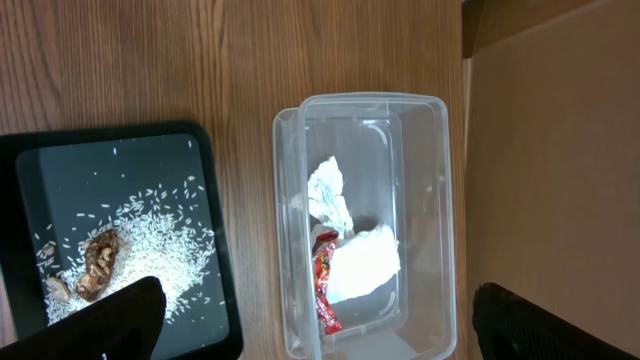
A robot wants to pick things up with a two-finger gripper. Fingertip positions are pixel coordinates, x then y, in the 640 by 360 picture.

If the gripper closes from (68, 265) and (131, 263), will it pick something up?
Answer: Yes

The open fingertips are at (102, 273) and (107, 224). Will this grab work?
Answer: No

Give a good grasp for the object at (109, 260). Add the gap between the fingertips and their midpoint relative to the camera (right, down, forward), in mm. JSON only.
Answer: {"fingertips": [[71, 262], [127, 268]], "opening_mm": 50, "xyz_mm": [-227, 87, 329]}

